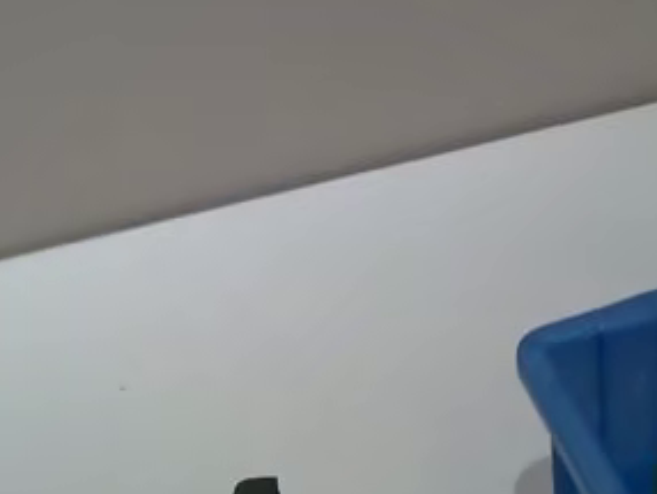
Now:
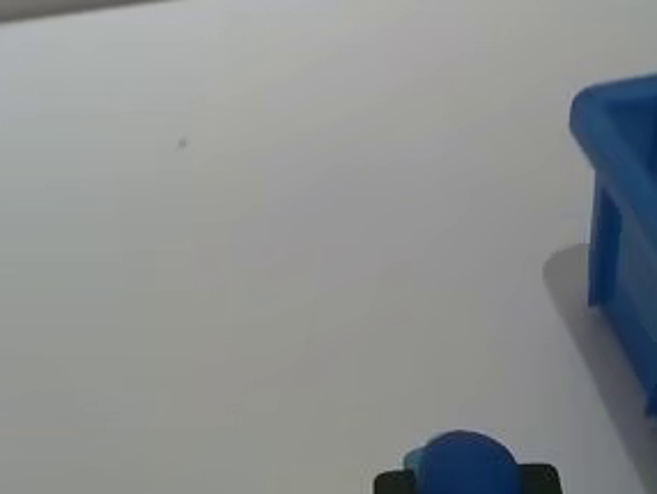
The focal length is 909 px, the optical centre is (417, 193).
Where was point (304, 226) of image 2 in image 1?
[286, 455]
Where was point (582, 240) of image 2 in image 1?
[547, 458]
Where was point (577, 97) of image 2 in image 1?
[522, 342]
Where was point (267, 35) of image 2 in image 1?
[249, 248]
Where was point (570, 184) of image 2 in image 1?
hidden
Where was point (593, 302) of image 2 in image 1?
out of view
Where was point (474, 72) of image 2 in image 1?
[443, 274]
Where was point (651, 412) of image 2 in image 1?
out of view
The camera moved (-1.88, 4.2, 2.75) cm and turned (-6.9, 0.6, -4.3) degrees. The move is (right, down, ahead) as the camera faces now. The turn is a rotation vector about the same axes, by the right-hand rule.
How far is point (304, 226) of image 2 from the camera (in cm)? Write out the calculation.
Match in image 1: (286, 455)
Lens distortion: small
With the camera's turn undone = (286, 455) rotated by (6.9, -0.6, 4.3) degrees = (265, 330)
Shift in y = 330 − 226 = 104 px
Pixels from centre = 330 − 193 = 137 px
Depth = (focal length × move down − pixels from centre × move ahead) ÷ shift = (909 × 4.2 − 137 × 2.75) ÷ 104 = (3817.8 − 376.75) ÷ 104 = 3441.05 ÷ 104 = 33.1 cm
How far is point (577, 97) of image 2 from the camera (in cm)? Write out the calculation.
Match in image 1: (522, 342)
Lens distortion: small
With the camera's turn undone = (522, 342) rotated by (6.9, -0.6, 4.3) degrees = (504, 238)
Shift in y = 238 − 97 = 141 px
Pixels from centre = 238 − 193 = 45 px
Depth = (focal length × move down − pixels from centre × move ahead) ÷ shift = (909 × 4.2 − 45 × 2.75) ÷ 141 = (3817.8 − 123.75) ÷ 141 = 3694.05 ÷ 141 = 26.2 cm
